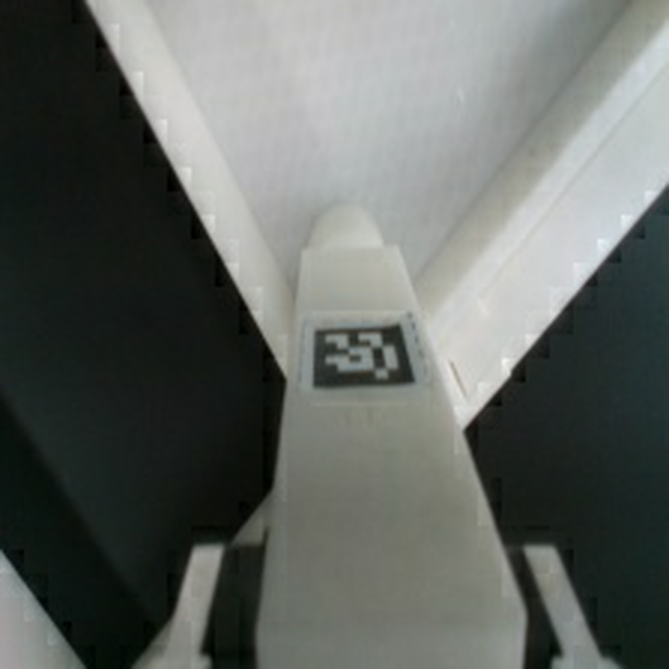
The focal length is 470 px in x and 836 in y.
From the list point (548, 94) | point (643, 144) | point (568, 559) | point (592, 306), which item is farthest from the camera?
point (568, 559)

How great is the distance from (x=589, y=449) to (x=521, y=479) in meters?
0.031

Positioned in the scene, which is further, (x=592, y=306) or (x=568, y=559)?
(x=568, y=559)

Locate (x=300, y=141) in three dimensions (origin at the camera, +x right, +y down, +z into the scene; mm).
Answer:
(-15, -39, 176)

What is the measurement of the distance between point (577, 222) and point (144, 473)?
7.09 inches

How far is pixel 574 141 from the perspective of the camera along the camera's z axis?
0.505 feet

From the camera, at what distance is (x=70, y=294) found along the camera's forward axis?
0.188m

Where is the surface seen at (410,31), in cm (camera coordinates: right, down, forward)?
(2.6, -6.0, 16.9)

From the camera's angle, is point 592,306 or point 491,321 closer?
point 491,321

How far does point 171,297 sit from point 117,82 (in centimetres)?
4.8

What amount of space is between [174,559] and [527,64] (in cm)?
18.8

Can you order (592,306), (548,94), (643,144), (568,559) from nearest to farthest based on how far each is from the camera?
1. (643,144)
2. (548,94)
3. (592,306)
4. (568,559)

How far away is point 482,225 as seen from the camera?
17.0 centimetres

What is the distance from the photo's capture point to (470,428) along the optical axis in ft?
0.678

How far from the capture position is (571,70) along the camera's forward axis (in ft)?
0.569

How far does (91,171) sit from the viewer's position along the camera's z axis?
17.8 cm

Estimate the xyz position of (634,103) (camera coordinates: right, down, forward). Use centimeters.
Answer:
(9.5, -4.1, 15.2)

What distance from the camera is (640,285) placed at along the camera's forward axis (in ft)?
0.643

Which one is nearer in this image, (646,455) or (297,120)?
(297,120)

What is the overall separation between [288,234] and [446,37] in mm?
71

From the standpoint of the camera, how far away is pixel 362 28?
168 millimetres

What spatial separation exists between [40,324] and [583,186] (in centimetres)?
20.5

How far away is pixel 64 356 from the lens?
7.60 inches
